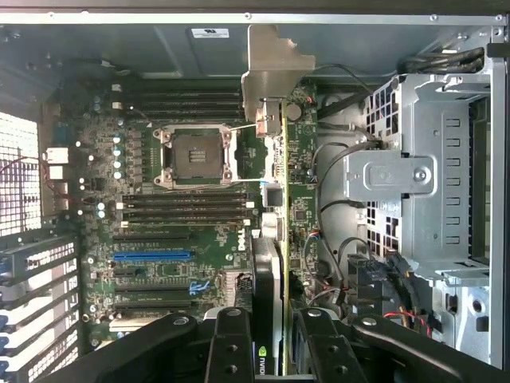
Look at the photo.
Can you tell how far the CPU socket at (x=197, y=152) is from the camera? 370 mm
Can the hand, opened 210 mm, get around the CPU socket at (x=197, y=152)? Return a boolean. true
